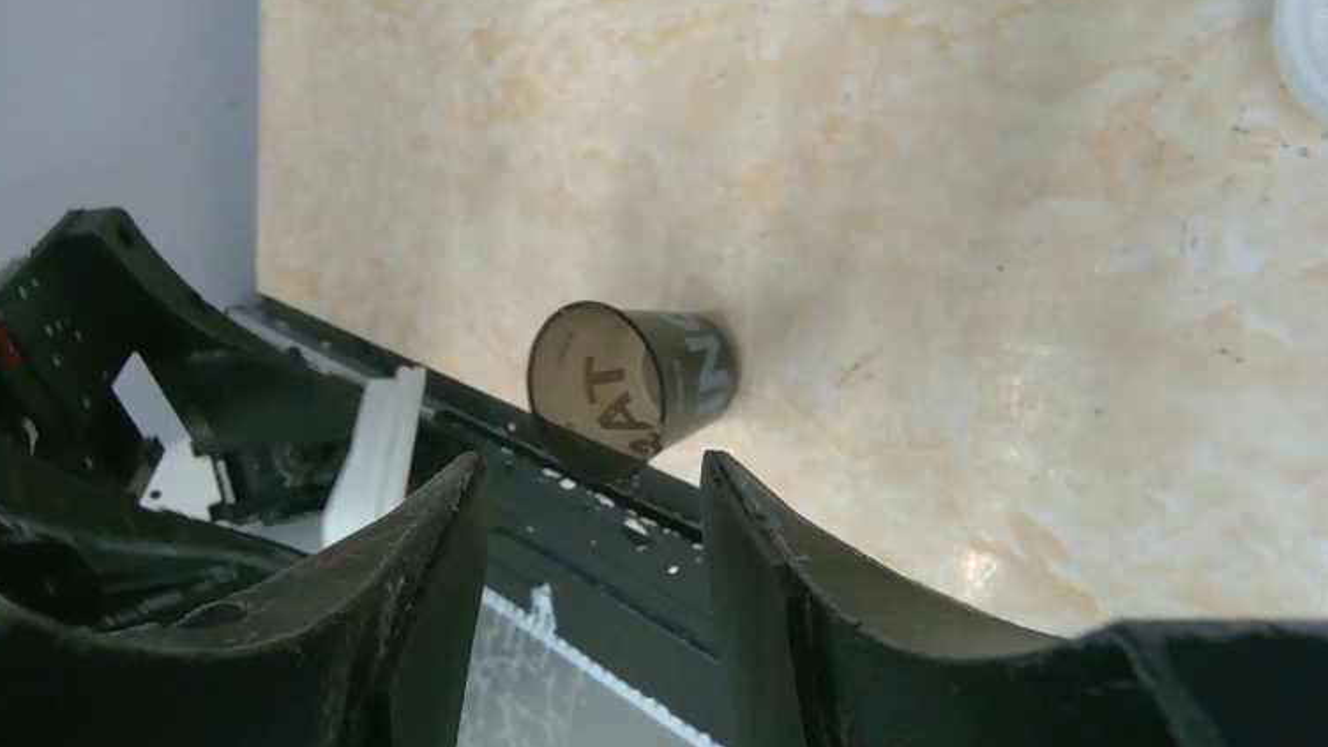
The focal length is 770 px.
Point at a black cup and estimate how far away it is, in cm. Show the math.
Pixel: (633, 369)
Edge pixels: (620, 478), (641, 312)
Size in the image = √((641 − 620)² + (478 − 312)²) = 167 px
Real size ≈ 8.4 cm
Depth = focal length × real size / size in the image = 770 × 8.4 / 167 = 38.7 cm
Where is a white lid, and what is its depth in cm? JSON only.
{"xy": [1318, 4], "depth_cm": 23.5}
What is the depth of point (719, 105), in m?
0.413
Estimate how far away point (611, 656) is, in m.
0.504
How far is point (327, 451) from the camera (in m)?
0.309
